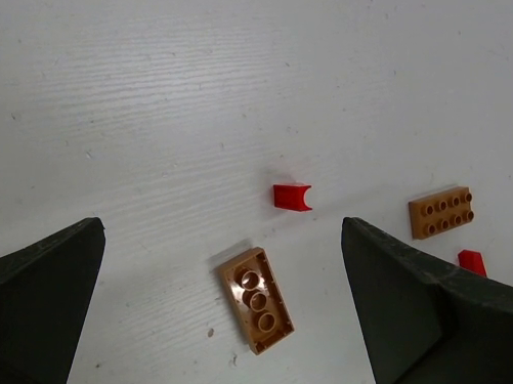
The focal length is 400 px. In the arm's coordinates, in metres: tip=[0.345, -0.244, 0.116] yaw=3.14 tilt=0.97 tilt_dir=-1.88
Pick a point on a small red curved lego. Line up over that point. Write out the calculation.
Small red curved lego: at (288, 195)
Spot straight below the gripper: (156, 213)
Gap right in the image ≈ 0.082 m
Gap up in the image ≈ 0.010 m
Image right, in the arm's axes = (cos(yaw), sin(yaw)) = (cos(3.14), sin(3.14)) = (-1.000, 0.002)
Image up, in the arm's axes = (-sin(yaw), cos(yaw)) = (-0.002, -1.000)
Move = gap right × image right + gap up × image up = 0.082 × (-1.000, 0.002) + 0.010 × (-0.002, -1.000) = (-0.082, -0.010) m
Goal = tip + move = (0.345, -0.244) + (-0.082, -0.010) = (0.263, -0.254) m
Distance to move = √((-0.082)² + (-0.010)²) = 0.083 m
Lined up before the move (within 0.02 m)? 0.083 ≥ 0.02, so no
